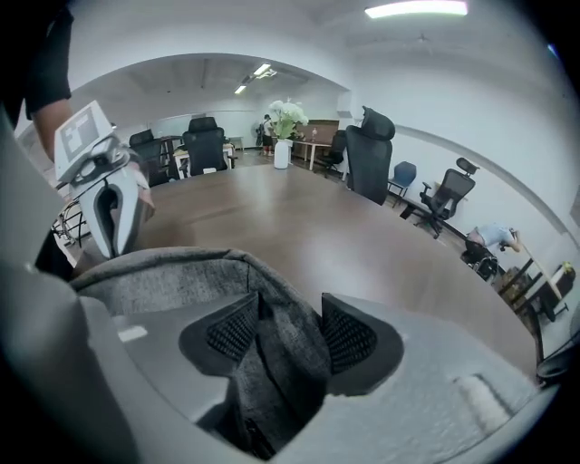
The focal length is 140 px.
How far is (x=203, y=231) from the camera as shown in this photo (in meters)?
0.231

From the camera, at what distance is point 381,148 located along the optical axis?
0.743m

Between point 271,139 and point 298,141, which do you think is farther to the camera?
point 271,139

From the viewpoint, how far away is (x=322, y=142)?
3.514 metres

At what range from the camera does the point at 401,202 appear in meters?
2.264

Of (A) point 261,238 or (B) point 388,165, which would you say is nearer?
(A) point 261,238

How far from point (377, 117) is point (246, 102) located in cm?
671.8

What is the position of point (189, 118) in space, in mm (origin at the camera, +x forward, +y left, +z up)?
(4225, 4344, 4772)

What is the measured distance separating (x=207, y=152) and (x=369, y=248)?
1893 mm

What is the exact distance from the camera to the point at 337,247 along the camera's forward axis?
0.708ft

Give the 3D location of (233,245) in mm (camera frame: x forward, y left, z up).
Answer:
(209, 90, -28)

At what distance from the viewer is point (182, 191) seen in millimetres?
374

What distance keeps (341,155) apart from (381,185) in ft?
8.752

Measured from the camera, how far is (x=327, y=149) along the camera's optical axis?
133.61 inches

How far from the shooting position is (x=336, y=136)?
9.729ft

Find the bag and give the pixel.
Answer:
[182, 276]

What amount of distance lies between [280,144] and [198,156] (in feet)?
4.674

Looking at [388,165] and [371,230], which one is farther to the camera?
[388,165]
